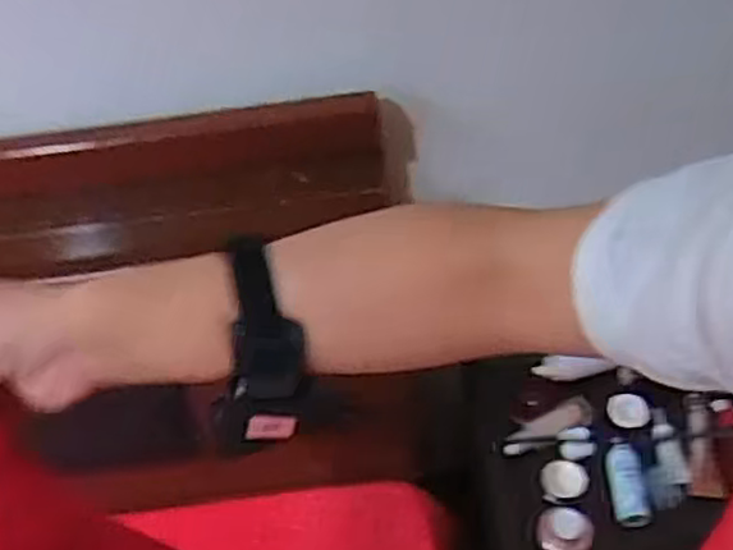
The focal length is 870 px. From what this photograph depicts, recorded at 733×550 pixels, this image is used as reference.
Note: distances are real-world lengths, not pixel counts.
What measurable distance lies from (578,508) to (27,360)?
78.3cm

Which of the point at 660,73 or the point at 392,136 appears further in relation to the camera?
the point at 392,136

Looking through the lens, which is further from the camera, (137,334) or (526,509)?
(526,509)

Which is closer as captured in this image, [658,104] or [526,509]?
[658,104]

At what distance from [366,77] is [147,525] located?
0.581 m

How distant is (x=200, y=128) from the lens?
2.790 feet

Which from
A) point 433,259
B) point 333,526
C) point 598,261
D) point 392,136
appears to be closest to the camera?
point 598,261

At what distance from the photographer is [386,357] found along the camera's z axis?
0.445m

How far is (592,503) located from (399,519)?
23.6 cm

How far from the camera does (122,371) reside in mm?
432

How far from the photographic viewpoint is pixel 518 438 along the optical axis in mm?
1120

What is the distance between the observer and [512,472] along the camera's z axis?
110.9cm

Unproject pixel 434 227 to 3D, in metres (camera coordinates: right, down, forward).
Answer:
(0.034, -0.024, 0.436)

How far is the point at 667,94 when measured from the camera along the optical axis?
80.6cm

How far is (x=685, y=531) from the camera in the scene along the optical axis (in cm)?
105.4

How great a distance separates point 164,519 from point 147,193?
38.3 cm

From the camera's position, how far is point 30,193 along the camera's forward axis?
35.23 inches

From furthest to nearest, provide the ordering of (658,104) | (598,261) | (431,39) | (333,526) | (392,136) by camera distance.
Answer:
1. (333,526)
2. (392,136)
3. (658,104)
4. (431,39)
5. (598,261)

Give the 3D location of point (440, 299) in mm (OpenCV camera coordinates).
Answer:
(36, 12, 428)

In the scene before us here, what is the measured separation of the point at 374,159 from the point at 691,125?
1.062 feet

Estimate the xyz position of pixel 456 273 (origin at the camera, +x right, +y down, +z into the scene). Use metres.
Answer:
(0.044, -0.001, 0.426)

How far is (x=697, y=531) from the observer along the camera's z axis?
105.1 centimetres

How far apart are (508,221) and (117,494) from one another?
2.422 feet
